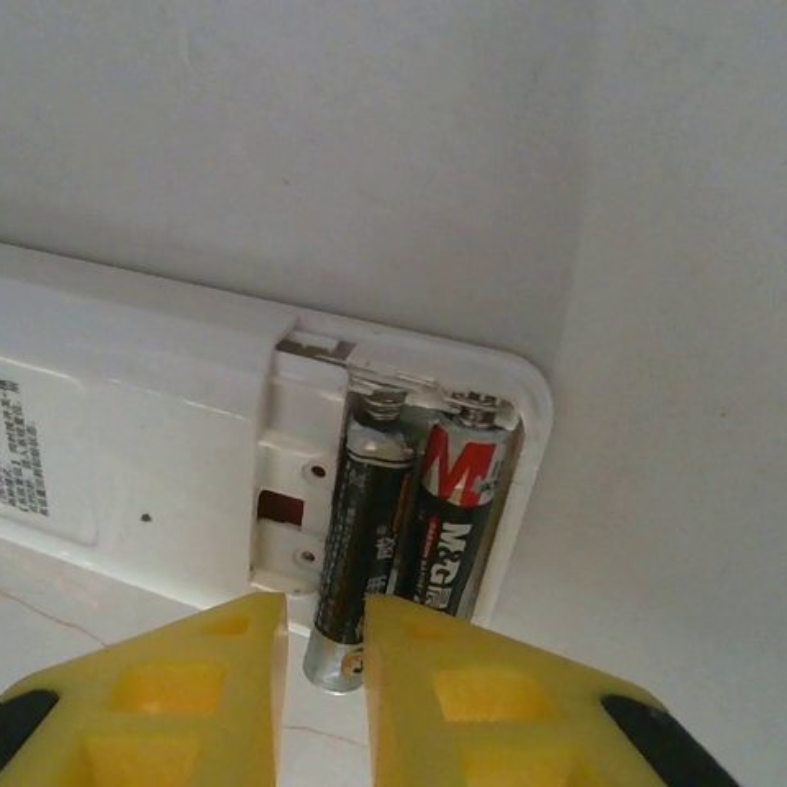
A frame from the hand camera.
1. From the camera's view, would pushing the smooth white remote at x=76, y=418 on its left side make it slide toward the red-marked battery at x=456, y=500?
yes
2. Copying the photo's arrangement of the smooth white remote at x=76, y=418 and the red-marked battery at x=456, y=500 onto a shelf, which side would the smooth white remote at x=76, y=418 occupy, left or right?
left
